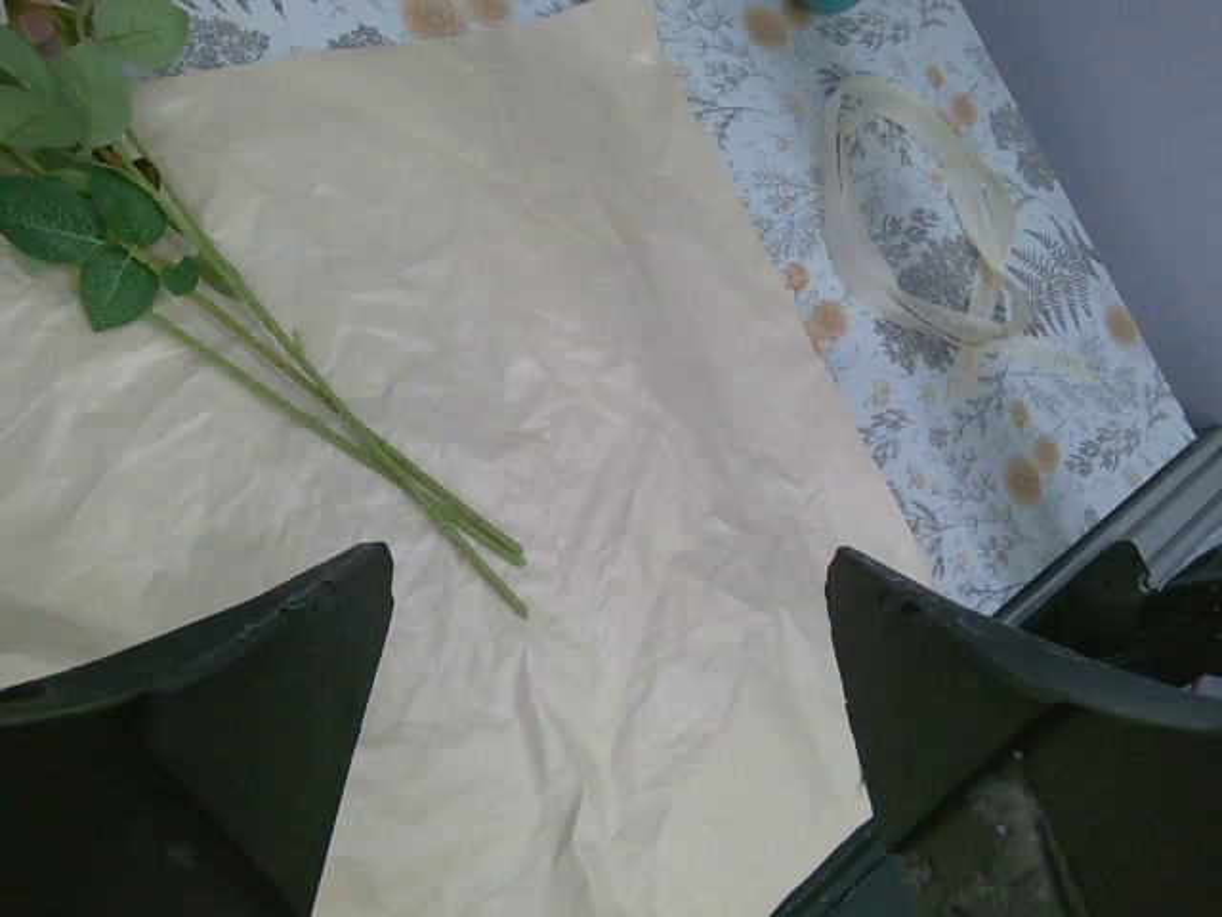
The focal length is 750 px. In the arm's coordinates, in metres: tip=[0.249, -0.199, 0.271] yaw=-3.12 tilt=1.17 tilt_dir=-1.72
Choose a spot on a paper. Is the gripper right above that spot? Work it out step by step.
Paper: pixel (499, 230)
Spot straight below the gripper: (419, 628)
Error right in the picture ≈ 0.028 m
Error up in the picture ≈ 0.232 m
Picture right, in the arm's axes = (cos(yaw), sin(yaw)) = (cos(-3.12), sin(-3.12)) = (-1.000, -0.022)
Picture up, in the arm's axes = (-sin(yaw), cos(yaw)) = (0.022, -1.000)
Move = error right × picture right + error up × picture up = 0.028 × (-1.000, -0.022) + 0.232 × (0.022, -1.000) = (-0.023, -0.233) m
Target = tip + move = (0.249, -0.199) + (-0.023, -0.233) = (0.226, -0.432) m
Length of the move = √((-0.023)² + (-0.233)²) = 0.234 m
Lined up (within 0.02 m)? 0.234 ≥ 0.02, so no
